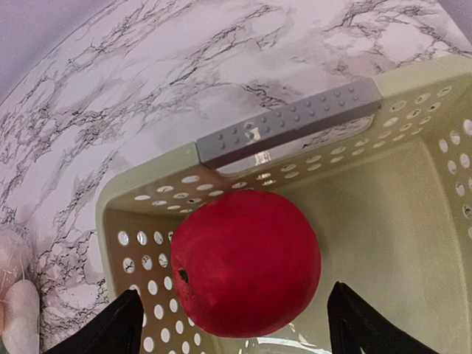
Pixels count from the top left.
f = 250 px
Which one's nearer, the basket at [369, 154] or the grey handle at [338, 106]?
the grey handle
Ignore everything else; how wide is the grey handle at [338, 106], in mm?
14mm
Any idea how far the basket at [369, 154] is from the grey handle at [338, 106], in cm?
7.8cm
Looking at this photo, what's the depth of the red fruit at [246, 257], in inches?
4.1in
